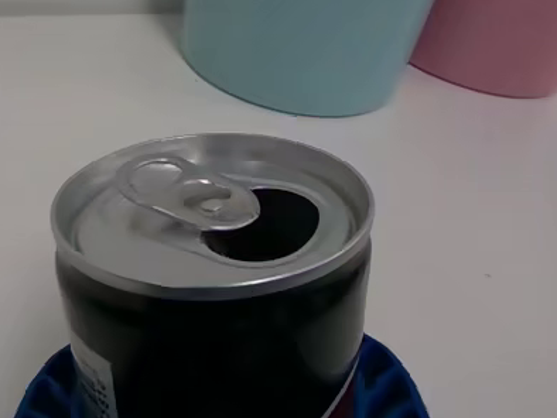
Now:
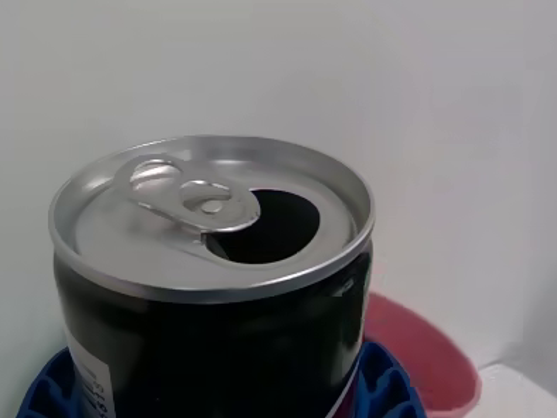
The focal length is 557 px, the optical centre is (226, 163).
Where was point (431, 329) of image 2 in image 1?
out of view
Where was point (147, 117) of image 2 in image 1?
out of view
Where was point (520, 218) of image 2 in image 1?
out of view
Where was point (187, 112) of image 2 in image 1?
out of view
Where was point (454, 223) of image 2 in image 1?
out of view
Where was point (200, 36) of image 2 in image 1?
out of view
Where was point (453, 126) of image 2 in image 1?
out of view
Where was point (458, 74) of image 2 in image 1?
out of view
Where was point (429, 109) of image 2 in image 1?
out of view
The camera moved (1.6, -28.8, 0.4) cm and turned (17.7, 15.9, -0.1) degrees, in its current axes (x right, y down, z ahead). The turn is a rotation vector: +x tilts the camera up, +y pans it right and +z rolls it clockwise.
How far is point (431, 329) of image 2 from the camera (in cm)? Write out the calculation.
Same point in image 1: out of view, so can't triangulate
Estimated depth ≈ 47.7 cm
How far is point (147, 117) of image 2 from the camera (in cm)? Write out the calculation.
Same point in image 1: out of view, so can't triangulate
Estimated depth ≈ 33.2 cm
